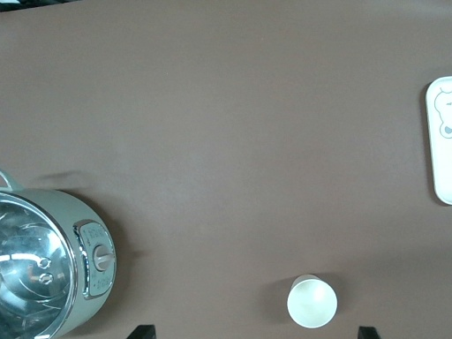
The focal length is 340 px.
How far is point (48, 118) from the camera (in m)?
0.600
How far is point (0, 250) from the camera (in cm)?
54.2
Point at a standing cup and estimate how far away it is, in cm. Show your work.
Pixel: (312, 302)
Opposite edges: (289, 291), (334, 314)
Size in pixels = sqrt((334 - 289)^2 + (314 - 291)^2) = 51 px
Actual size: about 7.7 cm
Distance from the camera = focal length * actual size / size in pixels = 340 * 7.7 / 51 = 51.3 cm
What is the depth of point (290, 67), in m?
0.596
